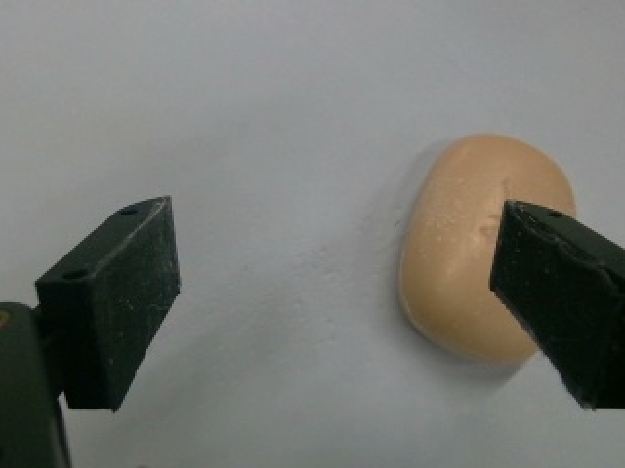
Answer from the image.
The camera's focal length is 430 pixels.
Q1. Tell me the distance from the viewpoint to the spot at pixel (428,82). A rough figure will do.
A1. 211mm

Q2. The spot at pixel (77,424) is how far from the camera? A rough figure will do.
A2. 125mm

Q3. What's the camera depth reading for the spot at pixel (479,110)? A rough figure will do.
A3. 207mm

Q4. distance from camera to the spot at pixel (510,234)? A rough figure will do.
A4. 96mm

Q5. How far off is the spot at pixel (393,367) from whoever took this picture? A rough figure will do.
A5. 145mm

Q6. I'd like the distance from the camera to the spot at pixel (555,264). A rough figure will do.
A6. 83mm

Q7. I'd like to know the distance between the spot at pixel (555,264) and the spot at pixel (510,234). A rough figure will do.
A7. 15mm

